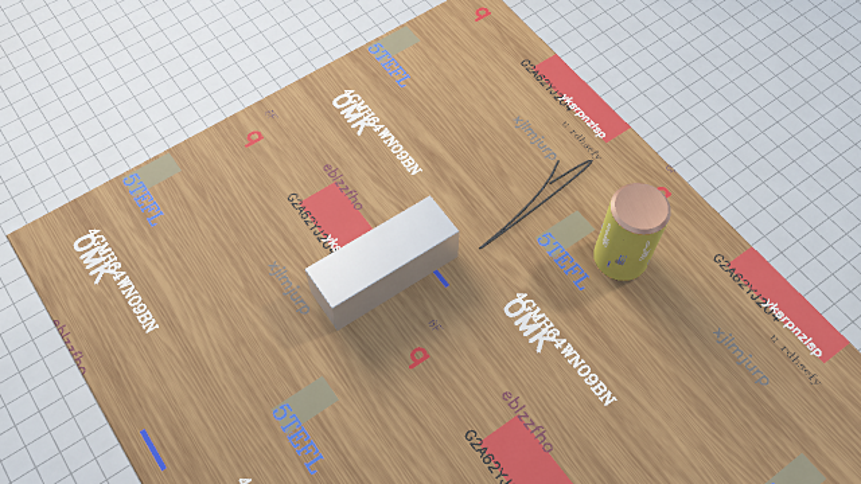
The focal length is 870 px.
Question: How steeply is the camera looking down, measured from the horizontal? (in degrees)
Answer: 61 deg

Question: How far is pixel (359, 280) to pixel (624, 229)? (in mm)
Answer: 297 mm

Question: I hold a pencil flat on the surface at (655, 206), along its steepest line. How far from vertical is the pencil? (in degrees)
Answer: 90 deg

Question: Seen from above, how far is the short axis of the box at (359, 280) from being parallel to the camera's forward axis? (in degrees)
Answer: 35 deg

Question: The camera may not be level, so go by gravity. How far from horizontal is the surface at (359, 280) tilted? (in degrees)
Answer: 1 deg

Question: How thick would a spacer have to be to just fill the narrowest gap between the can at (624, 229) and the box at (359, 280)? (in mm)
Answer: 165 mm

